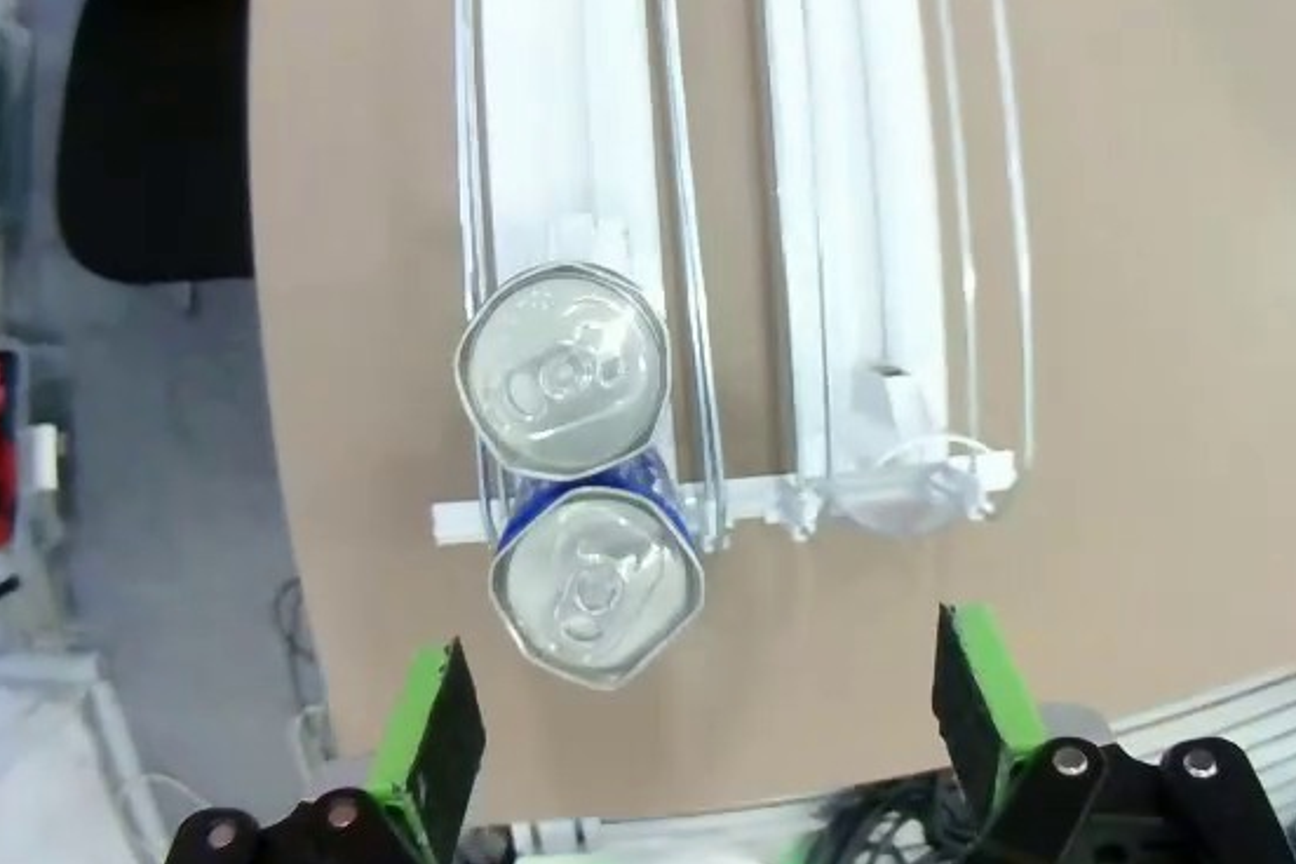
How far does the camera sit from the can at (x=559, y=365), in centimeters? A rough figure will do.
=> 20 centimetres
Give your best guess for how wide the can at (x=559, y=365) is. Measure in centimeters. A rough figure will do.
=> 5 centimetres
